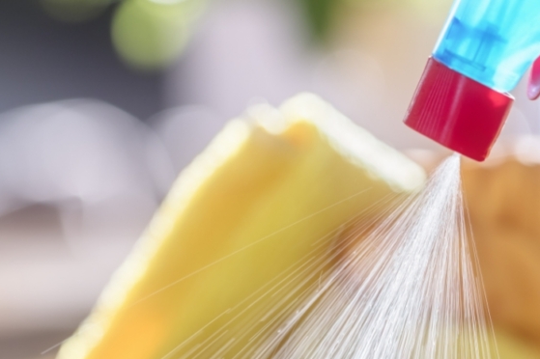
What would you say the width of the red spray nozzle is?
Approximately 0.020 m.

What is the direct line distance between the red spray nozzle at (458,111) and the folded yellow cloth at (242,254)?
Best guess: 0.089 m.

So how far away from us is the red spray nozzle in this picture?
Depth: 0.223 m.

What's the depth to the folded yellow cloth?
Looks like 0.288 m.

